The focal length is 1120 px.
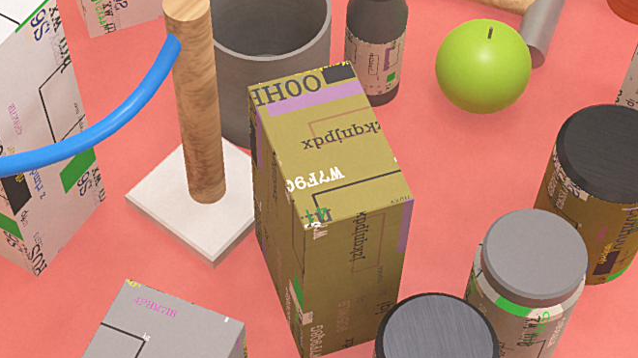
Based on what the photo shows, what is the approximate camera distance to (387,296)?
680mm

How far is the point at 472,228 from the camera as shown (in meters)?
0.775

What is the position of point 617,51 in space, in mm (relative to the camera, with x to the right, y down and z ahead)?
(230, -98, 866)

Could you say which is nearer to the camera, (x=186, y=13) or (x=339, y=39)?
(x=186, y=13)

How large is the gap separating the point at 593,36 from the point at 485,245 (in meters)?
0.302

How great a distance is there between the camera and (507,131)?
2.696ft

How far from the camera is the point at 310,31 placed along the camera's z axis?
0.809m

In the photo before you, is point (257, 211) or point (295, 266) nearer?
point (295, 266)

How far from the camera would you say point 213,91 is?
67.1 cm

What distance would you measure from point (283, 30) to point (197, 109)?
17.3cm

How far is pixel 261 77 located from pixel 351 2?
0.086m

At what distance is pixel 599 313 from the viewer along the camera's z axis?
29.17 inches

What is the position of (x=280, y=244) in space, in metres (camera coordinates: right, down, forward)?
(-0.023, 0.039, 0.670)

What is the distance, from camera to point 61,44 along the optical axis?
642 millimetres

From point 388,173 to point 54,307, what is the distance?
26.5cm

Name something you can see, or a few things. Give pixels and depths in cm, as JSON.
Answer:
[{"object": "jar", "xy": [528, 286], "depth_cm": 62.6}]

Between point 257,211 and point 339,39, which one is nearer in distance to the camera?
point 257,211

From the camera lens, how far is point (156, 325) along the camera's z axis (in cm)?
58.8
